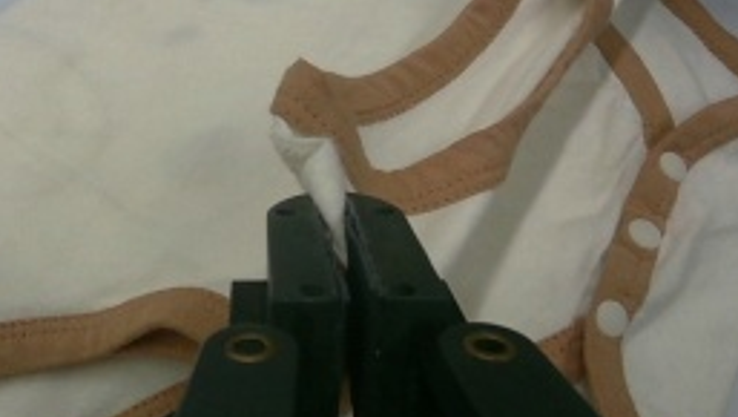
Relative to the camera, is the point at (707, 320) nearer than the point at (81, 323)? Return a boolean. False
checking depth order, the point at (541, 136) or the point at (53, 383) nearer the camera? point at (53, 383)
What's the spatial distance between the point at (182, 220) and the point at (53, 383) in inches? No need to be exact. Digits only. 2
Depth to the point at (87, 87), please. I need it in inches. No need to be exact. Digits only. 7
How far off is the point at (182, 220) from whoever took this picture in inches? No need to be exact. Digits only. 6
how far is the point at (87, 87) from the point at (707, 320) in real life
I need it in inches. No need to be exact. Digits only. 7
